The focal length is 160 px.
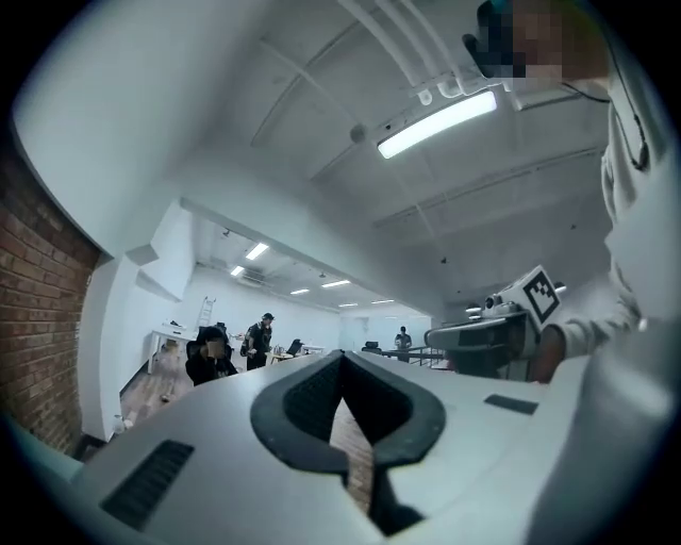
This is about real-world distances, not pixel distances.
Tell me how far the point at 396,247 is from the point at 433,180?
189.4 cm

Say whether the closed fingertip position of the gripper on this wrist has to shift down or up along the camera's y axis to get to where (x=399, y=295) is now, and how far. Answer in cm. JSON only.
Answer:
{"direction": "down", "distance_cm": 50.6}

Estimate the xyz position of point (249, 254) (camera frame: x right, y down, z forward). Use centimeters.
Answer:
(-219.1, -39.7, 366.5)

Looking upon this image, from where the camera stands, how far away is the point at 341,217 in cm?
253.1

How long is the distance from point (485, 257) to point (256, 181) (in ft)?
17.429

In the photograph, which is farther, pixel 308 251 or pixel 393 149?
pixel 308 251

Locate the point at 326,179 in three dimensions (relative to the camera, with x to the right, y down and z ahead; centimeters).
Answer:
(-19.0, -144.6, 232.3)

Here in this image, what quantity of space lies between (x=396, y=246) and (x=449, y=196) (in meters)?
1.722

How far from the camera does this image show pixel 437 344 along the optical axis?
0.183 metres

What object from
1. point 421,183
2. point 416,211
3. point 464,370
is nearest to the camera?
point 464,370

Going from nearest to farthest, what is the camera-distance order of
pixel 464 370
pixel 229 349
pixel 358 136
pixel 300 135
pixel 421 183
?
pixel 464 370 < pixel 358 136 < pixel 229 349 < pixel 300 135 < pixel 421 183

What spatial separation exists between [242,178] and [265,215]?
501 mm

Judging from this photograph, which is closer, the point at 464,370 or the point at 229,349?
the point at 464,370

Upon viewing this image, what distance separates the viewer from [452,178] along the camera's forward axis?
1948 mm

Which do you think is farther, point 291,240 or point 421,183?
point 421,183

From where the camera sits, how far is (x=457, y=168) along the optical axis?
70.50 inches

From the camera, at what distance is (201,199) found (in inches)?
44.87

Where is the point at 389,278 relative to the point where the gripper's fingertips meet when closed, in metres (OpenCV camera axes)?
(1.088, 0.103, 3.192)

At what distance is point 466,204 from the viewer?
2318 millimetres

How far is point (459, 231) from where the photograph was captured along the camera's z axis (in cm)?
293.5

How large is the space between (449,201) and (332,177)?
2.049 meters

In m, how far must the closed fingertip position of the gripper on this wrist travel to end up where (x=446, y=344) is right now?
0.156

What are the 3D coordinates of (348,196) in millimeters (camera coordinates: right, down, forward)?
(177, -1295, 2628)

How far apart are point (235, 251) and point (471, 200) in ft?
19.396

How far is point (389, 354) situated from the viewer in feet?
8.930

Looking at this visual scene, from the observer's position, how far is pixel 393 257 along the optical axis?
358.9 centimetres

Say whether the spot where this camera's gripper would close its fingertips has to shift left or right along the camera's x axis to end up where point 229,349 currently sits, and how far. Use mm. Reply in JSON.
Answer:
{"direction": "left", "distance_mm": 1170}
